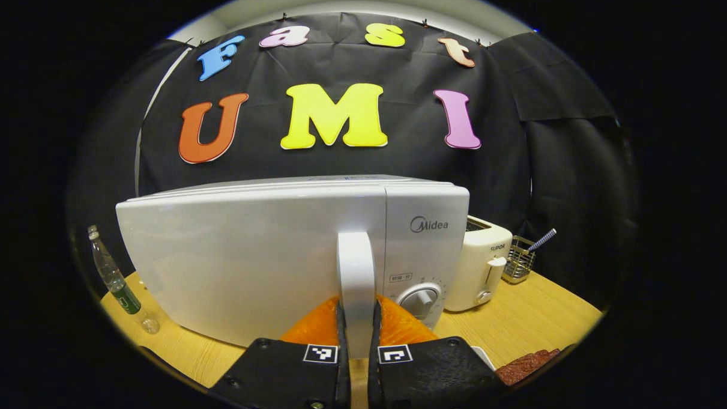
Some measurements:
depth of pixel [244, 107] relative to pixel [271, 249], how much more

The difference in camera distance, pixel [244, 107] minus pixel [271, 249], is 36.2 cm.

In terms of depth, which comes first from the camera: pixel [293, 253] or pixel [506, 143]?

Weighing pixel [293, 253] against pixel [506, 143] for camera distance, the nearer is pixel [293, 253].

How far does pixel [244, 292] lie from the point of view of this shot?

The camera's distance to pixel [244, 292] comes out to 11.7 cm.

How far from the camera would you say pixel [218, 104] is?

The scene depth at pixel [218, 104] is 44.7 cm.

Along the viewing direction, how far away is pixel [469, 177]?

From the lens, pixel [469, 177] is about 62.5 cm away.

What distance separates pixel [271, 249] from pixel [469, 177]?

A string stretched from pixel [271, 249] to pixel [469, 177] would measure 69.7 cm.

